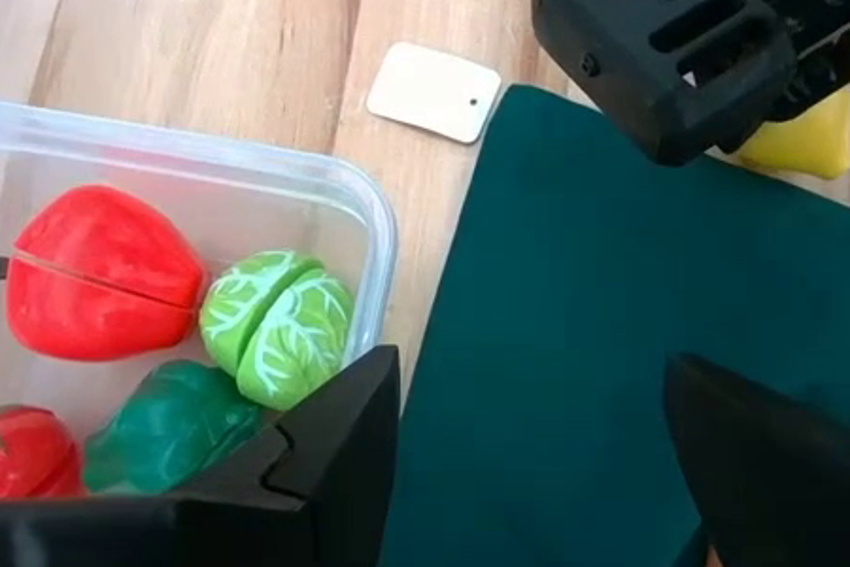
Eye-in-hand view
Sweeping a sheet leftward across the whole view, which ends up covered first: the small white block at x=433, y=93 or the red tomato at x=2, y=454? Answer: The small white block
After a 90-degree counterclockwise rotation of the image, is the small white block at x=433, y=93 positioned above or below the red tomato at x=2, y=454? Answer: Above
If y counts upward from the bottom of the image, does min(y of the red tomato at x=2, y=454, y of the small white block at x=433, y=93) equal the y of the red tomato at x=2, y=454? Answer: Yes
